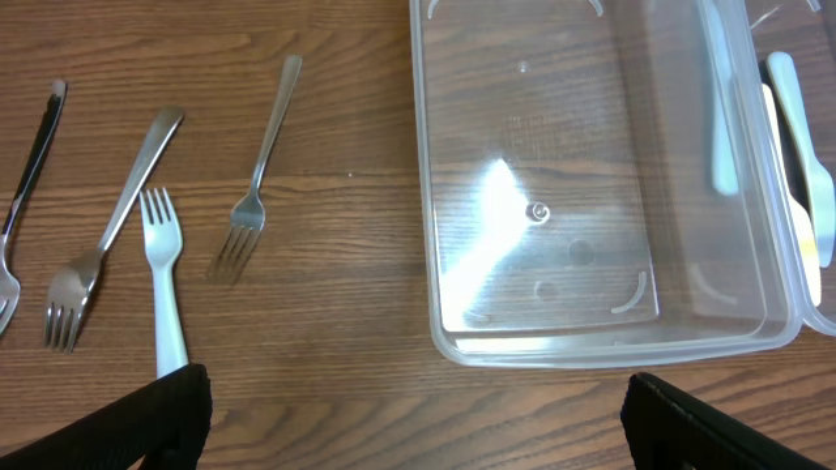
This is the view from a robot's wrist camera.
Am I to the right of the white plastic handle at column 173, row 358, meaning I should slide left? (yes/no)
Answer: yes
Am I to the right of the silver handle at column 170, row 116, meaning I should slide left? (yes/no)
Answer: yes
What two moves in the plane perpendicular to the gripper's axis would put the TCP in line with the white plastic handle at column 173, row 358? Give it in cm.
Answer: It's 16.2 cm left and 12.3 cm down in the gripper's frame.
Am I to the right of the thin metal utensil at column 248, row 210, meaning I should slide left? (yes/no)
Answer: yes
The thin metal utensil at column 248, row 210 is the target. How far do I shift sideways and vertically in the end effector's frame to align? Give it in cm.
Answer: To center the thin metal utensil at column 248, row 210 on the tool axis, the gripper moves 12.2 cm left and 4.5 cm down.
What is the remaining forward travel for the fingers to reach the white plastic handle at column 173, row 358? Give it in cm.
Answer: 14.3 cm from the fingertips.
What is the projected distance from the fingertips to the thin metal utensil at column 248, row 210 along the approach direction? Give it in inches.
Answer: Roughly 8.3 in ahead of the tips.
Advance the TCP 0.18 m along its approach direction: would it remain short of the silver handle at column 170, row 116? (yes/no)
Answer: yes
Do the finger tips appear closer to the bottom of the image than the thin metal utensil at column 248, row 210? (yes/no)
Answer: Yes.
